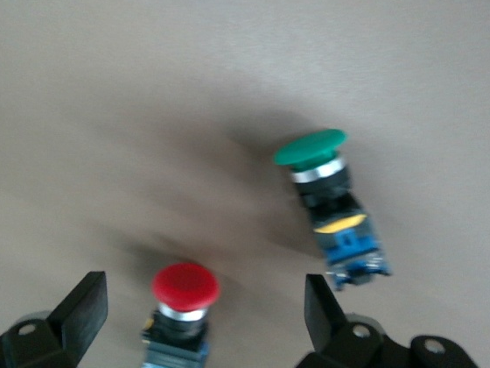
<question>Suppose someone pokes the green button at (321,171) so it slides right in the picture; does it go away from the centre or toward the centre of the frame?</question>
<answer>away from the centre</answer>
<question>If this shot were displayed unmirrored, unlike a selfie preview, is the red button at (185,287) on the left or right of the green button at (321,171)?</question>
<answer>left</answer>
